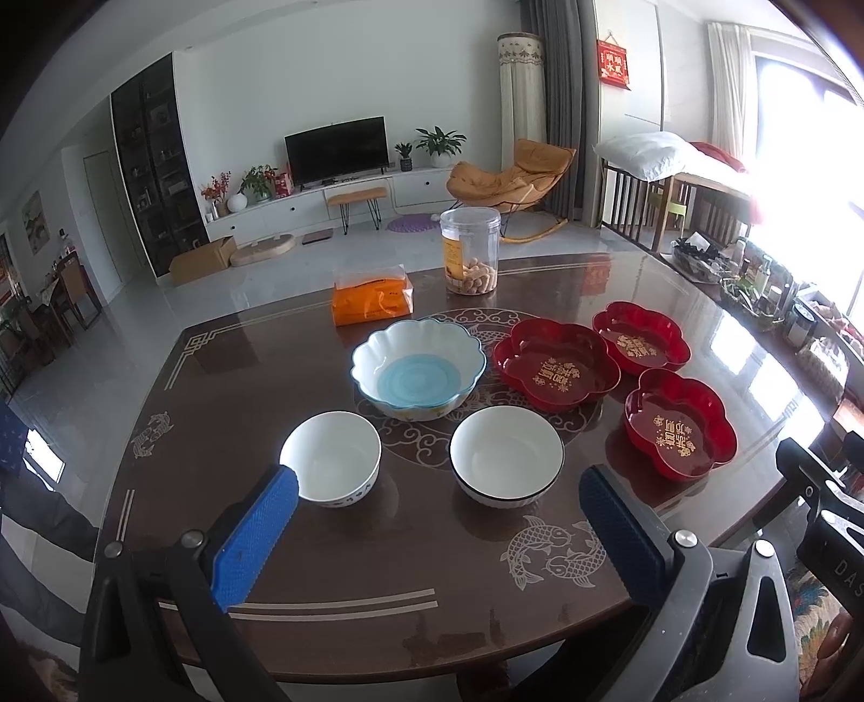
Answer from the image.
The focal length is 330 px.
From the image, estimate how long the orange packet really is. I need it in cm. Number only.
15.0
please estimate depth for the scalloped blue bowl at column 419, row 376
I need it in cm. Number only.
46.6
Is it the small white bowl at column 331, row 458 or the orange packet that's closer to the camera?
small white bowl
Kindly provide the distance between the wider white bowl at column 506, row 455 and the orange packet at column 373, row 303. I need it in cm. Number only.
36.7
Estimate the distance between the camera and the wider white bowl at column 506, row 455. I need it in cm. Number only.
34.1
